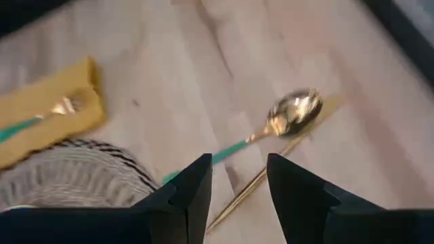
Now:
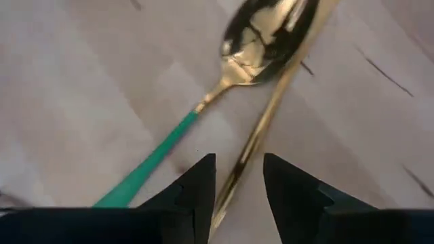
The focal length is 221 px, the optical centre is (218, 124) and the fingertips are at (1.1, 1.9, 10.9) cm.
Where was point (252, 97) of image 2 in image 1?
[277, 143]
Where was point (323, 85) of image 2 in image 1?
[315, 148]
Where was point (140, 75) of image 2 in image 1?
[222, 112]
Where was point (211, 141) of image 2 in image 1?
[249, 160]
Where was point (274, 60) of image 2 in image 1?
[293, 126]
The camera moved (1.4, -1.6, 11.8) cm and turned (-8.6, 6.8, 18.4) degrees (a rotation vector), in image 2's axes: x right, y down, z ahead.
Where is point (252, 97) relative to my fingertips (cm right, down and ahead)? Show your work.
Match in image 1: (277, 143)
Lens distortion: small
Without the rotation = (277, 143) rotated by (8.6, -6.8, -18.4) degrees = (248, 95)
Parallax in x = 248 - 252 = -4 px, too small to triangulate
Depth by eye ≈ 13.2 cm
Right of the camera = (x - centre x) * depth / focal length = (252 - 218) * 13.2 / 221 = 2.0 cm
Down from the camera = (y - centre y) * depth / focal length = (97 - 124) * 13.2 / 221 = -1.6 cm
Offset = (right, down, depth) - fingertips = (2.0, -1.6, 13.2) - (1.1, 1.9, 10.9) = (0.9, -3.5, 2.3) cm
Would closing now pinch that exact spot? no
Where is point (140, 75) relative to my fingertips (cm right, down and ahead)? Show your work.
Match in image 1: (222, 112)
Lens distortion: small
Without the rotation = (222, 112) rotated by (8.6, -6.8, -18.4) degrees = (186, 82)
Parallax in x = 186 - 140 = 46 px
Pixels from centre = 186 - 218 = -32 px
Depth = (focal length * move right - pixels from centre * move ahead) / parallax = (221 * 1.4 - (-32) * 11.8) / 46 = (309.4 - (-377.6)) / 46 = 687 / 46 = 14.9 cm
Right of the camera = (x - centre x) * depth / focal length = (140 - 218) * 14.9 / 221 = -5.3 cm
Down from the camera = (y - centre y) * depth / focal length = (75 - 124) * 14.9 / 221 = -3.3 cm
Offset = (right, down, depth) - fingertips = (-5.3, -3.3, 14.9) - (1.1, 1.9, 10.9) = (-6.4, -5.2, 4.0) cm
Would closing now pinch that exact spot? no
